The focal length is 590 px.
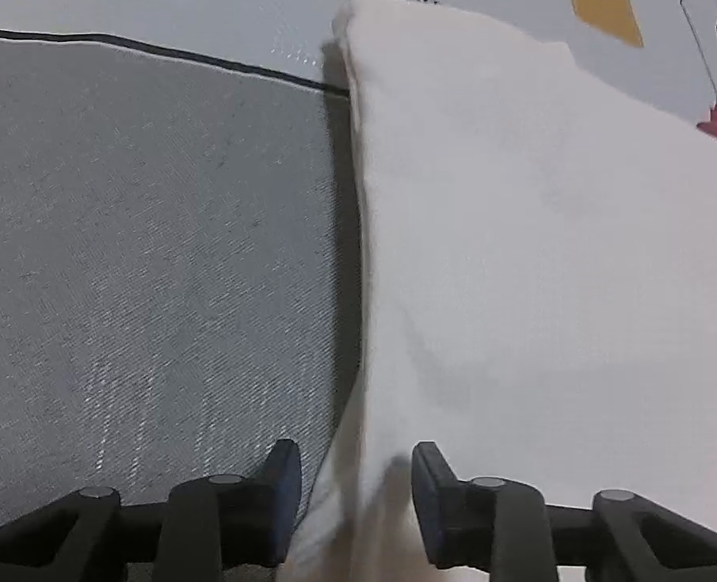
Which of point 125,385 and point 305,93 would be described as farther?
point 305,93

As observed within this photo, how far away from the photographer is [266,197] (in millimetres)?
229

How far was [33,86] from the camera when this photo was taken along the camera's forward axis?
220 mm

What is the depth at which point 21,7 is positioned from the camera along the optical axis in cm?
23.3

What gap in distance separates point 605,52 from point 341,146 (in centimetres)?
20.7

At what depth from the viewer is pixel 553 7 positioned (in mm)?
336

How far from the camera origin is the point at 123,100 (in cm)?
22.9

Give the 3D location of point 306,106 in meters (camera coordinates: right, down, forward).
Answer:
(-0.023, -0.082, 0.251)

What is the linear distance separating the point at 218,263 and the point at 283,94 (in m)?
0.087

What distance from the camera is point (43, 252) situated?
0.197 metres

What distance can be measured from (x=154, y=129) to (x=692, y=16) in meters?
0.437

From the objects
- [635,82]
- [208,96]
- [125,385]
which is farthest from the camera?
[635,82]

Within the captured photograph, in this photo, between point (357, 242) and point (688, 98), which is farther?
point (688, 98)

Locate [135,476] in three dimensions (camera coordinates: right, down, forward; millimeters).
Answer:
(-74, 61, 179)

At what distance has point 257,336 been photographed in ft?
0.682

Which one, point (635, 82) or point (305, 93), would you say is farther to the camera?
point (635, 82)

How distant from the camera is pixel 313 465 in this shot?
0.196 meters

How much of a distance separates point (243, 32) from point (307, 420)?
18.2 centimetres

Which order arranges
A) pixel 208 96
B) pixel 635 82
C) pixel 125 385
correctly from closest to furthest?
pixel 125 385 < pixel 208 96 < pixel 635 82

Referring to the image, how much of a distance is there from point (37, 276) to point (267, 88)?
127mm

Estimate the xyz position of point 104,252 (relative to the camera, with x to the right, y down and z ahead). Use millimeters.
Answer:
(-94, -15, 204)

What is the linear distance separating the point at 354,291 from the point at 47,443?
126 mm

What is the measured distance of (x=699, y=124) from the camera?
0.336 m
